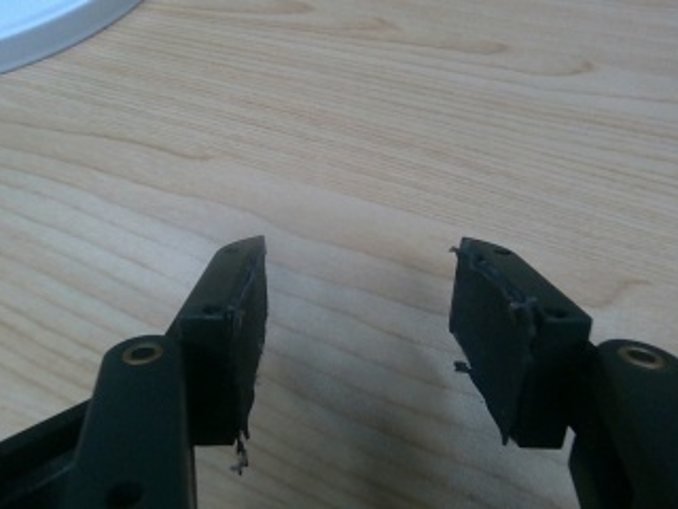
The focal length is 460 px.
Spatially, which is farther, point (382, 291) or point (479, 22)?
point (479, 22)

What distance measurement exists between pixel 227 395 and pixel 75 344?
0.068 meters

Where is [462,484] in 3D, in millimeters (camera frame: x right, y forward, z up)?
(28, 106, -52)

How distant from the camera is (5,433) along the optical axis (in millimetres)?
105

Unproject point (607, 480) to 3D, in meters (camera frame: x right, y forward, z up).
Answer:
(0.036, 0.064, -0.031)

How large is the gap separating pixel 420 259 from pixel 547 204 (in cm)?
4.8

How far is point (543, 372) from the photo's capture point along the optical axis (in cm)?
7.3

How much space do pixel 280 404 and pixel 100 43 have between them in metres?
0.166

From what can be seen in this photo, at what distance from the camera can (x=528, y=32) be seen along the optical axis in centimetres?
19.8

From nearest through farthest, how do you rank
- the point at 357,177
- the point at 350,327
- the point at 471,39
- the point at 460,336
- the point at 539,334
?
the point at 539,334, the point at 460,336, the point at 350,327, the point at 357,177, the point at 471,39

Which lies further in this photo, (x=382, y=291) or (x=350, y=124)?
(x=350, y=124)

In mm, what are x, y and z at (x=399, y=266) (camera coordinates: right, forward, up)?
(17, 135, -3)

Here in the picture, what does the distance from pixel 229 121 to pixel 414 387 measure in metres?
0.110

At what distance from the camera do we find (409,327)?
12.5 cm

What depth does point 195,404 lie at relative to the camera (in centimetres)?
7.4

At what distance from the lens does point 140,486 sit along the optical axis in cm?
4.6

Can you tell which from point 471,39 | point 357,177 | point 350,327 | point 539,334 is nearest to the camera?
point 539,334

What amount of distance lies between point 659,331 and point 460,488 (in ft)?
0.234

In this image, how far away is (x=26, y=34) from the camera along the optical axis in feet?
0.552

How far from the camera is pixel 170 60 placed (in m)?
0.180

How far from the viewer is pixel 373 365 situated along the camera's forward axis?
0.391 ft

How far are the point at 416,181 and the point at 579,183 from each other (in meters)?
0.054

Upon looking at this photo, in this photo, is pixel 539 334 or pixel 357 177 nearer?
pixel 539 334
